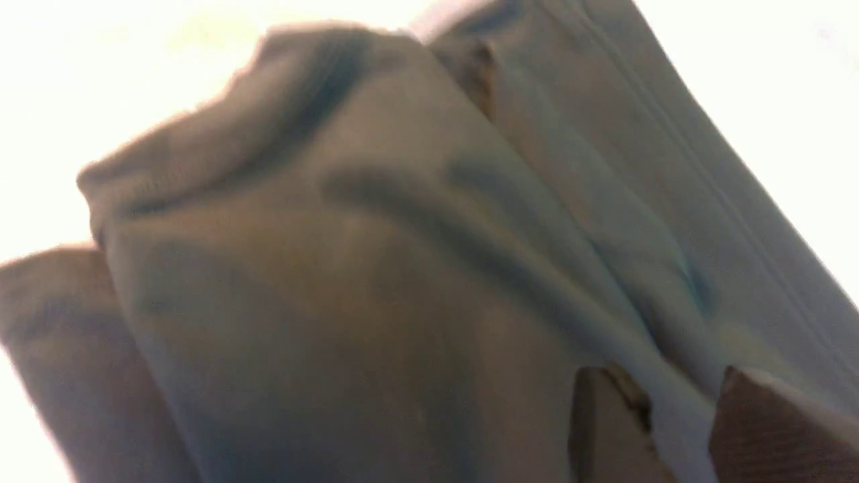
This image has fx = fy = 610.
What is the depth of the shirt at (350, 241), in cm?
21.8
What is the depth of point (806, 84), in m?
0.23
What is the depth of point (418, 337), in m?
0.21
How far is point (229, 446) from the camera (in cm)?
20.2
